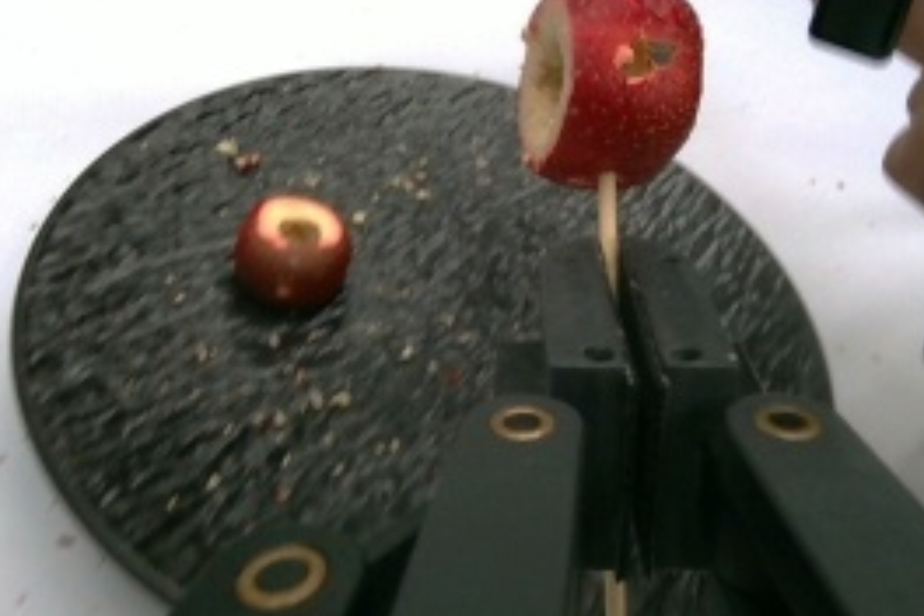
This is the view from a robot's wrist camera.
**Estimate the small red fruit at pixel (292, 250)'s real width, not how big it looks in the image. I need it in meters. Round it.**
0.03 m

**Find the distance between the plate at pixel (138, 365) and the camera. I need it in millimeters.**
168 mm

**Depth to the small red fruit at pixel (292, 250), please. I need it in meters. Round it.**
0.19 m

